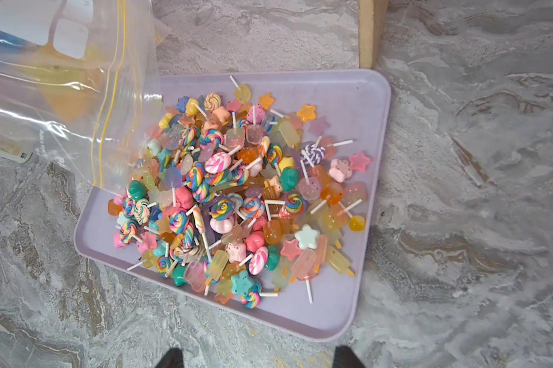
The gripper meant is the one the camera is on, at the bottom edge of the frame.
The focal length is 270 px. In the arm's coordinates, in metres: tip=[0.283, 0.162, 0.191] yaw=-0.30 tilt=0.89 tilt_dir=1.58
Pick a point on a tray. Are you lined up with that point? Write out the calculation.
Tray: pixel (320, 310)
Spot straight below the gripper: (320, 338)
Gap right in the picture ≈ 0.000 m
Gap up in the picture ≈ 0.022 m
Picture right, in the arm's axes = (cos(yaw), sin(yaw)) = (cos(-0.30), sin(-0.30)) = (0.955, -0.296)
Picture up, in the arm's axes = (-sin(yaw), cos(yaw)) = (0.296, 0.955)
Move = gap right · picture right + gap up · picture up = 0.000 · (0.955, -0.296) + 0.022 · (0.296, 0.955) = (0.007, 0.021) m
Target = tip + move = (0.283, 0.162) + (0.007, 0.021) = (0.290, 0.183) m
Distance to move = √(0.007² + 0.021²) = 0.022 m
Lined up (within 0.02 m)? 0.022 ≥ 0.02, so no
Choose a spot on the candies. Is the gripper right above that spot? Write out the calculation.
Candies: pixel (236, 195)
Spot straight below the gripper: (320, 338)
Gap right in the picture ≈ -0.076 m
Gap up in the picture ≈ 0.129 m
Picture right, in the arm's axes = (cos(yaw), sin(yaw)) = (cos(-0.30), sin(-0.30)) = (0.955, -0.296)
Picture up, in the arm's axes = (-sin(yaw), cos(yaw)) = (0.296, 0.955)
Move = gap right · picture right + gap up · picture up = -0.076 · (0.955, -0.296) + 0.129 · (0.296, 0.955) = (-0.034, 0.146) m
Target = tip + move = (0.283, 0.162) + (-0.034, 0.146) = (0.249, 0.308) m
Distance to move = √((-0.034)² + 0.146²) = 0.150 m
Lined up (within 0.02 m)? 0.150 ≥ 0.02, so no
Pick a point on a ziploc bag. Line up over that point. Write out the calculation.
Ziploc bag: pixel (11, 74)
Spot straight below the gripper: (320, 338)
Gap right in the picture ≈ -0.169 m
Gap up in the picture ≈ 0.156 m
Picture right, in the arm's axes = (cos(yaw), sin(yaw)) = (cos(-0.30), sin(-0.30)) = (0.955, -0.296)
Picture up, in the arm's axes = (-sin(yaw), cos(yaw)) = (0.296, 0.955)
Move = gap right · picture right + gap up · picture up = -0.169 · (0.955, -0.296) + 0.156 · (0.296, 0.955) = (-0.115, 0.199) m
Target = tip + move = (0.283, 0.162) + (-0.115, 0.199) = (0.168, 0.361) m
Distance to move = √((-0.115)² + 0.199²) = 0.230 m
Lined up already (within 0.02 m)? 0.230 ≥ 0.02, so no
